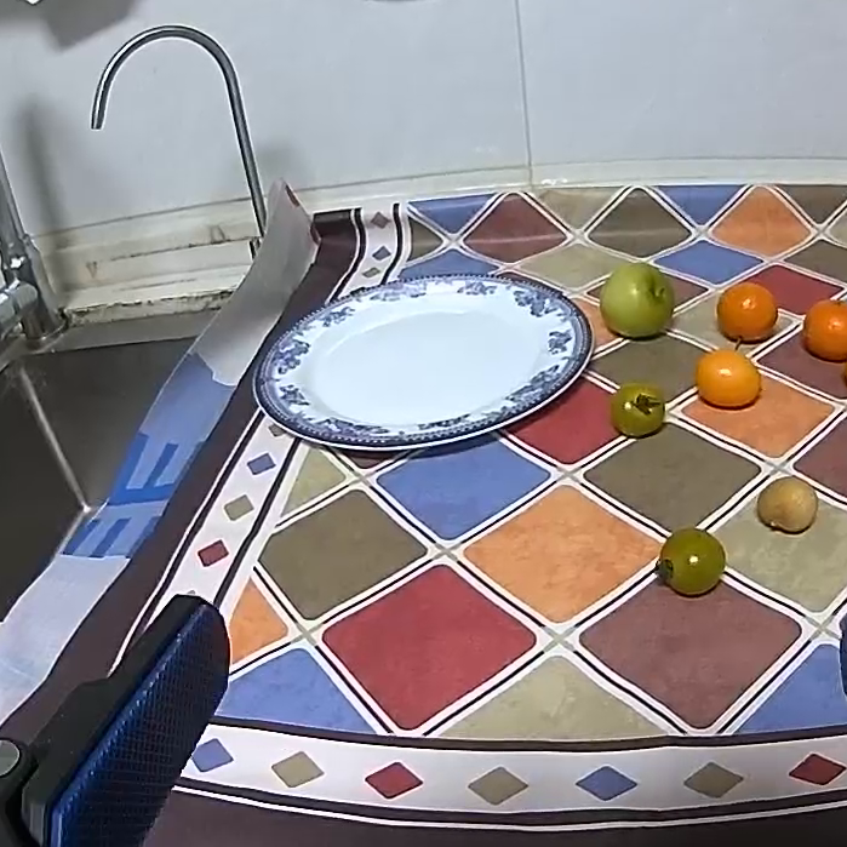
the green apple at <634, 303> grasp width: 48mm.
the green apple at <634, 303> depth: 474mm.
